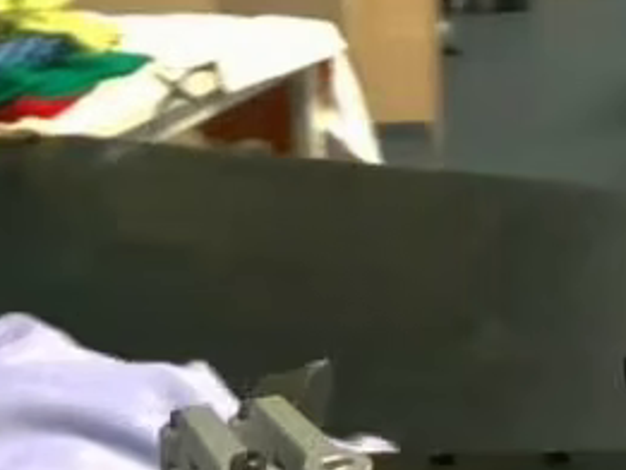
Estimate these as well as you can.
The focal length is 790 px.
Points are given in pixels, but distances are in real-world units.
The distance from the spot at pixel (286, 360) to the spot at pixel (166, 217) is 25.9 cm.
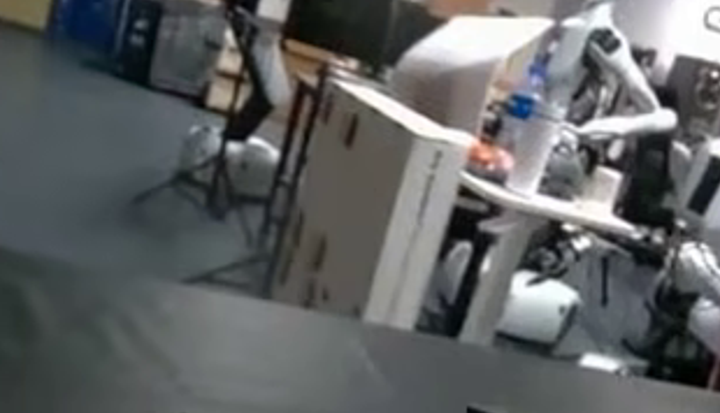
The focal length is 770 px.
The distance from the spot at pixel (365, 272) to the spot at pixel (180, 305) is 90.9 cm.
